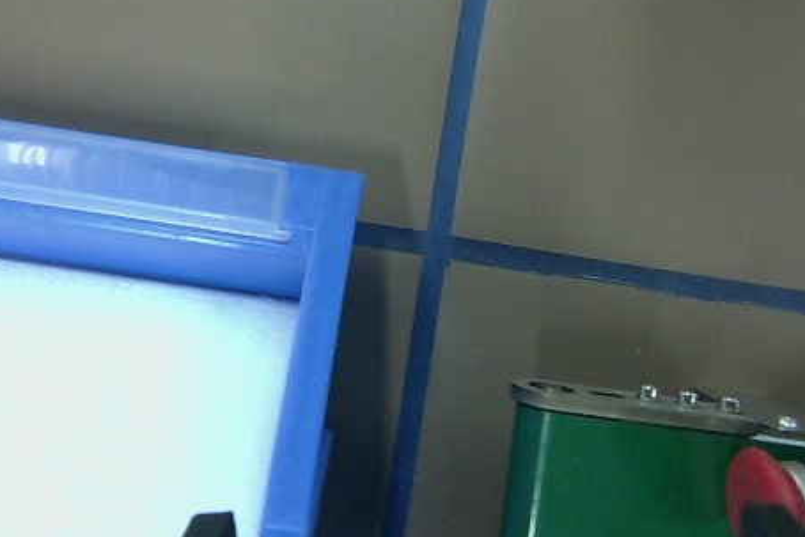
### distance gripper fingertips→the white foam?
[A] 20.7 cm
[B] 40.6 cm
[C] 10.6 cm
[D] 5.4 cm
[A]

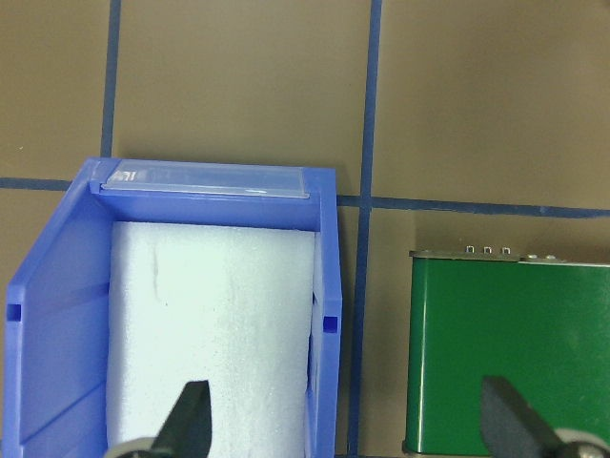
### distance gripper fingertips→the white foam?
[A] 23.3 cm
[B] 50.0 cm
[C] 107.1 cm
[A]

